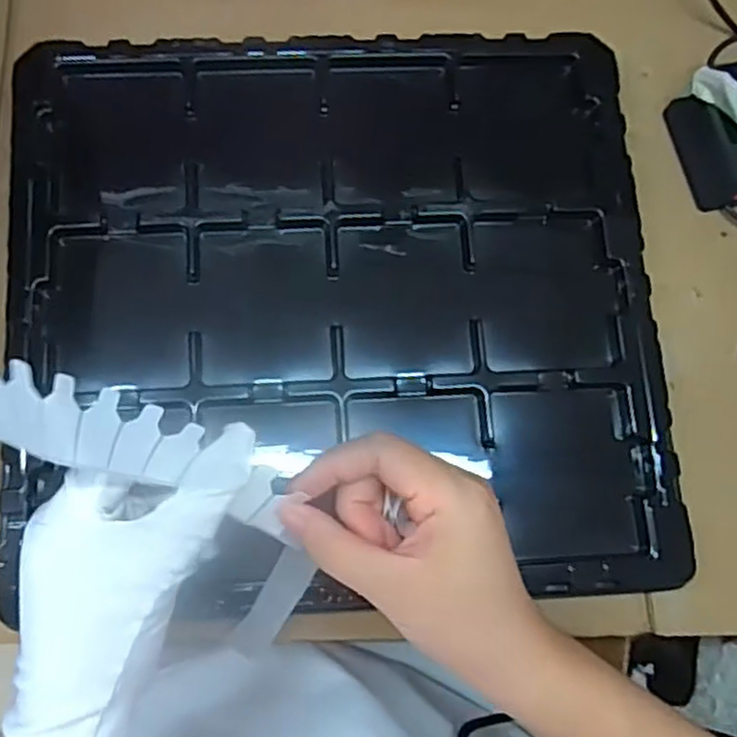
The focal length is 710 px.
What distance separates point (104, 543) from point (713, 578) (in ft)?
1.12

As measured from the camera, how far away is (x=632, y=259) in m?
0.44

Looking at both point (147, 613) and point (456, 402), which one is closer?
point (147, 613)

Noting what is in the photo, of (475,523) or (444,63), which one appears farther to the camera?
(444,63)

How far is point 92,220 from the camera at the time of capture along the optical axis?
0.41 m

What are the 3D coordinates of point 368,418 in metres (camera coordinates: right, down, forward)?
(-0.001, 0.029, 0.424)

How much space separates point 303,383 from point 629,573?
204mm

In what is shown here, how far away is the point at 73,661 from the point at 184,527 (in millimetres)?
67

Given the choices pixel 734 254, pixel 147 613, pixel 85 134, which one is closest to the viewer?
pixel 147 613

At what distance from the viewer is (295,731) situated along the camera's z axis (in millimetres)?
398

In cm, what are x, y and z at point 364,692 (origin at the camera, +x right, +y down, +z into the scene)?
(-0.4, 18.5, 41.4)

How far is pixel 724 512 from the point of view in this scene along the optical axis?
437 millimetres

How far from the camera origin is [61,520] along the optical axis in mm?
281

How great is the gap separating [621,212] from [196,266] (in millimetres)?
260

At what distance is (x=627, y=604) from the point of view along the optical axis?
0.43m

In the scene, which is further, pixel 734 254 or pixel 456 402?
pixel 734 254

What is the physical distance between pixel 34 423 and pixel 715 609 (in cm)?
38.4

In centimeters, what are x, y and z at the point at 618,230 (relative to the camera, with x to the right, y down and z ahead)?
(15.1, -8.5, 44.2)

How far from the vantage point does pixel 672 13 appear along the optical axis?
0.49 metres

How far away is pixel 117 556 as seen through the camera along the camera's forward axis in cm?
28.2

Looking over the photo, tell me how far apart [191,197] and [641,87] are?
0.31 metres

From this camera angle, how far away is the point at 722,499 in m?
0.43

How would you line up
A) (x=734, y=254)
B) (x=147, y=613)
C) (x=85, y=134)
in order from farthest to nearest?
(x=734, y=254) → (x=85, y=134) → (x=147, y=613)
